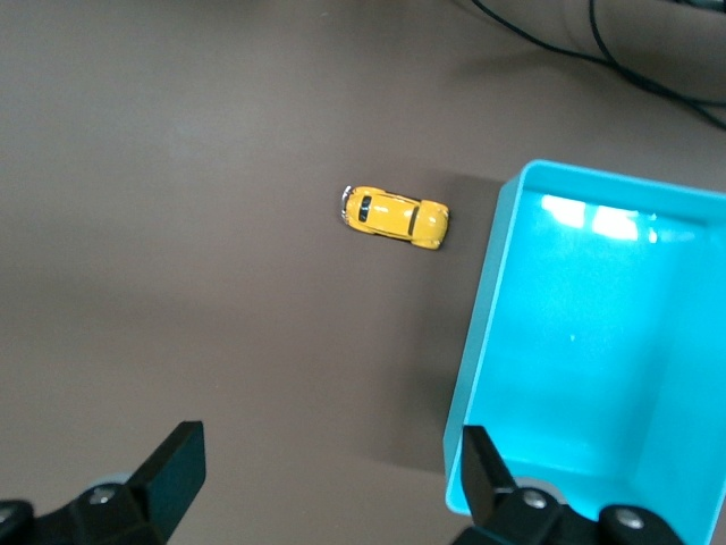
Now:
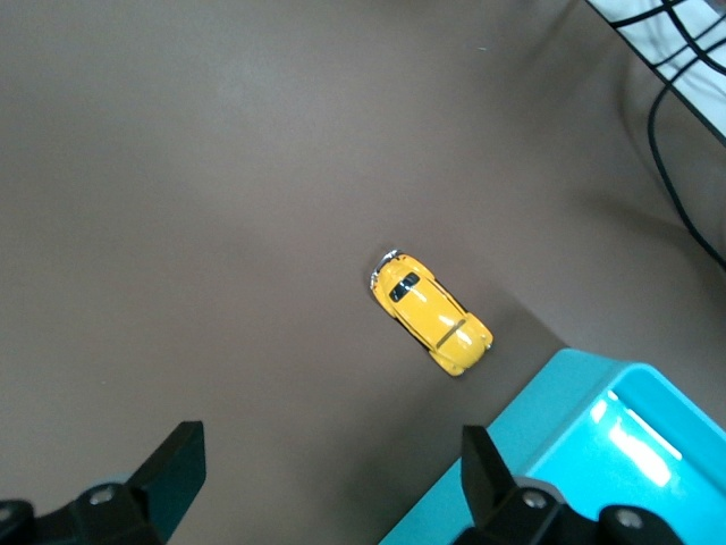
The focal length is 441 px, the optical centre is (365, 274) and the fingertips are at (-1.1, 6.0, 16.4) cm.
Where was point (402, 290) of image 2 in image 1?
[364, 211]
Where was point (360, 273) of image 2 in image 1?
[334, 218]
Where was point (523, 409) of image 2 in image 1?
[494, 241]
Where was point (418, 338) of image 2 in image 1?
[397, 238]
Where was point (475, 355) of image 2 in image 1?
[442, 226]
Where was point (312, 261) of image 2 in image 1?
[298, 229]
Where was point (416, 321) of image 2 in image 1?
[389, 226]
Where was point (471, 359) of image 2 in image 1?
[440, 230]
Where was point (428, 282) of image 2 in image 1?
[379, 196]
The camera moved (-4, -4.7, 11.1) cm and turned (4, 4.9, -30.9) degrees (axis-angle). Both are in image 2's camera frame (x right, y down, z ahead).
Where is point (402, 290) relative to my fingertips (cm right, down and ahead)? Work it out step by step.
Match in image 1: (364, 211)
Lens distortion: small
Corrected for the turn = (364, 211) rotated by (-4, -4.9, 30.9) degrees = (352, 239)
Shift in y = 239 - 290 = -51 px
Pixels from centre = 239 - 274 = -35 px
Depth = (focal length * move down - pixels from centre * move ahead) / shift = (441 * (-4.7) - (-35) * 11.1) / (-51) = (-2072.7 - (-388.5)) / (-51) = -1684.2 / (-51) = 33.0 cm
Right of the camera = (x - centre x) * depth / focal length = (402 - 365) * 33.0 / 441 = 2.8 cm
Down from the camera = (y - centre y) * depth / focal length = (290 - 274) * 33.0 / 441 = 1.2 cm
From the fingertips = (right, down, depth) - fingertips = (2.8, 1.2, 33.0) - (-1.1, 6.0, 16.4) = (3.9, -4.8, 16.6) cm
Between the fingers? no
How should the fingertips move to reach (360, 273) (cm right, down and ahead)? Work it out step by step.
Match in image 1: (334, 218)
Lens distortion: small
Corrected for the turn = (334, 218) rotated by (-4, -4.9, 30.9) degrees = (323, 229)
Shift in y = 229 - 273 = -44 px
Pixels from centre = 229 - 274 = -45 px
Depth = (focal length * move down - pixels from centre * move ahead) / shift = (441 * (-4.7) - (-45) * 11.1) / (-44) = (-2072.7 - (-499.5)) / (-44) = -1573.2 / (-44) = 35.8 cm
Right of the camera = (x - centre x) * depth / focal length = (360 - 365) * 35.8 / 441 = -0.4 cm
Down from the camera = (y - centre y) * depth / focal length = (273 - 274) * 35.8 / 441 = -0.1 cm
From the fingertips = (right, down, depth) - fingertips = (-0.4, -0.1, 35.8) - (-1.1, 6.0, 16.4) = (0.7, -6.1, 19.4) cm
Between the fingers? no
